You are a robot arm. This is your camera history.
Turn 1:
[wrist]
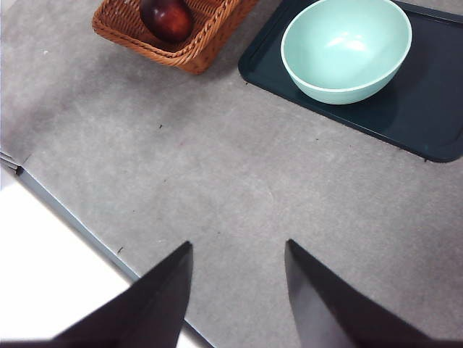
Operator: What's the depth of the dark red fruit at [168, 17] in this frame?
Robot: Approx. 413 mm.
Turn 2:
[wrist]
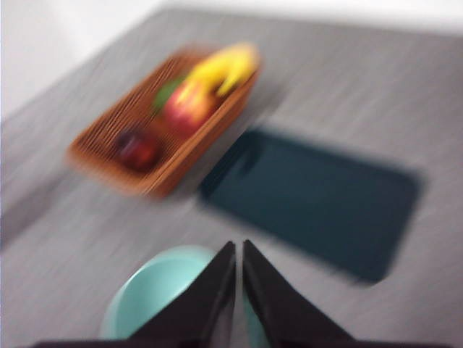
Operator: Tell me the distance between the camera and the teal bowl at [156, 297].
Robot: Approx. 358 mm.
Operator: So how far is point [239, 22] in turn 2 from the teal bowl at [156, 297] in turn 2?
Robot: Approx. 661 mm.
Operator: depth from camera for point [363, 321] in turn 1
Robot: Approx. 72 mm.
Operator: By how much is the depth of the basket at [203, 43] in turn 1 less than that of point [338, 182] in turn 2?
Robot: 64 mm.
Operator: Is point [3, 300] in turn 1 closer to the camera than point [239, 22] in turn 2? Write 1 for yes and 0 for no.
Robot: 1
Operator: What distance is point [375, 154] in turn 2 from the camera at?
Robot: Approx. 454 mm.
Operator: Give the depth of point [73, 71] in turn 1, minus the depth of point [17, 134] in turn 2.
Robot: -148 mm.
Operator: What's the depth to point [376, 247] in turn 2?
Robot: Approx. 365 mm.
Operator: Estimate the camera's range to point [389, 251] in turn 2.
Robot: Approx. 358 mm.
